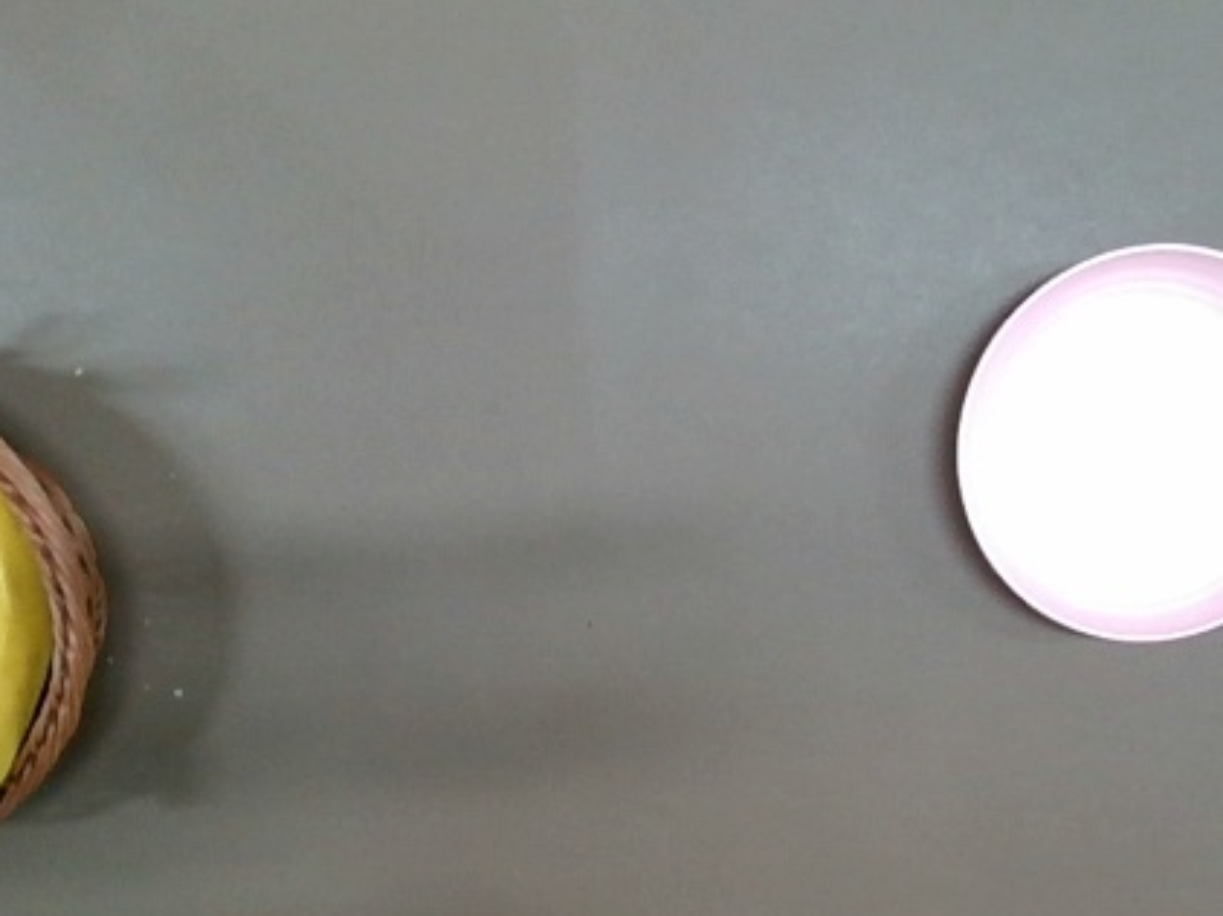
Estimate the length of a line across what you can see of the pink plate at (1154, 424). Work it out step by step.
Real size ~ 19.7 cm
Edge pixels: (1153, 247), (1153, 639)
Size in the image = 639 - 247 = 392 px
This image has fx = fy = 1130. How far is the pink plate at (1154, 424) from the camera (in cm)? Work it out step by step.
Distance from the camera = focal length * real size / size in the image = 1130 * 19.7 / 392 = 56.8 cm
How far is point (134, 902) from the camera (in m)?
0.613
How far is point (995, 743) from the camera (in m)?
0.607
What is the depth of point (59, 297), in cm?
55.4
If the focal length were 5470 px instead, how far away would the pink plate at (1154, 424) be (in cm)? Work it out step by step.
Distance from the camera = focal length * real size / size in the image = 5470 * 19.7 / 392 = 274.9 cm
